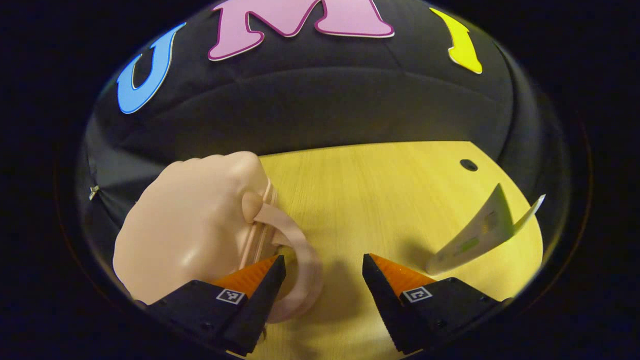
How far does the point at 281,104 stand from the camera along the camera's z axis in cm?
31.1

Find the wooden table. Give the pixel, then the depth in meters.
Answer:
(384, 195), 0.283 meters

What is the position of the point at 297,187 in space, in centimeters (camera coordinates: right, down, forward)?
(-4.4, 1.7, 32.7)

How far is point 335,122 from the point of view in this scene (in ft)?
1.145

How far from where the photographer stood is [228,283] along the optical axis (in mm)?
77

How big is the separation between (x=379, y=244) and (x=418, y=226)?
0.075 m

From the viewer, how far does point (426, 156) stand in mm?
353

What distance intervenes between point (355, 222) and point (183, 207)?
239 mm

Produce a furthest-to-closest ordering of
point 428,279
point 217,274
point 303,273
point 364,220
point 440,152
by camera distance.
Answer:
point 440,152
point 364,220
point 303,273
point 217,274
point 428,279

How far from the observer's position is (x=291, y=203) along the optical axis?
0.964 ft

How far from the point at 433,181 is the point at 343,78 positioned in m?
0.301

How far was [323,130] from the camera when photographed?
1.209ft

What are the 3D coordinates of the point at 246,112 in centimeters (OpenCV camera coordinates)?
(-16.8, -17.5, 32.1)

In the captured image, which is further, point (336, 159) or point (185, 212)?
point (336, 159)

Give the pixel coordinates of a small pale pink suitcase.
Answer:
[192, 228]

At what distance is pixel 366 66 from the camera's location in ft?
0.793

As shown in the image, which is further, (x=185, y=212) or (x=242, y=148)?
(x=242, y=148)

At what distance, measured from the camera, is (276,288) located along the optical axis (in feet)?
0.327

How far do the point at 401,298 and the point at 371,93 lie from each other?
1.209 feet
